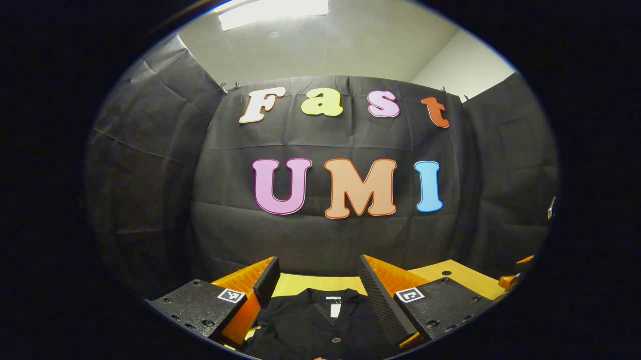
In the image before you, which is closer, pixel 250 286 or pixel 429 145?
pixel 250 286

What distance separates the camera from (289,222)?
67.8 centimetres

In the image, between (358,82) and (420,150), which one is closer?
(420,150)

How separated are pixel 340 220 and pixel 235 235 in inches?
20.80

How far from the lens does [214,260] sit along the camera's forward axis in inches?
25.46

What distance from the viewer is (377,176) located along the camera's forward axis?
681 mm

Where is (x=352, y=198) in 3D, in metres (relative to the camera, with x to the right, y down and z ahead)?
(0.141, 0.081, 0.675)

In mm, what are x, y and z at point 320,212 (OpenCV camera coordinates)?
(2, 153, 678)

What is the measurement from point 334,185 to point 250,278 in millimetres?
613

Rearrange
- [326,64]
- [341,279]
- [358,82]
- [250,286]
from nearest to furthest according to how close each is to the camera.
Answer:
1. [250,286]
2. [341,279]
3. [358,82]
4. [326,64]

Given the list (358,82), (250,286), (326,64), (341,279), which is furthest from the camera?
(326,64)

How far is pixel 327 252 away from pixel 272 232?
0.880 ft

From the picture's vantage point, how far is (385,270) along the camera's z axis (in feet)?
0.334

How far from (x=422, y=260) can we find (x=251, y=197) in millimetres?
928

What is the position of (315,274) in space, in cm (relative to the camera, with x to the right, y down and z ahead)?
(-2.5, 50.4, 63.7)

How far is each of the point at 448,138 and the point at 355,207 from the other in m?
0.726

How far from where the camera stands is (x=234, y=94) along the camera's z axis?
0.874m

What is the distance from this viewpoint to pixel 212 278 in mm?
620

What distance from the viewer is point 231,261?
649mm

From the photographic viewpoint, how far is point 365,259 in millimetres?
131

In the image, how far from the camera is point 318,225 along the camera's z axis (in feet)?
2.193

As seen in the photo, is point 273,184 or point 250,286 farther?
point 273,184

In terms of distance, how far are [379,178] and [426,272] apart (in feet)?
1.881
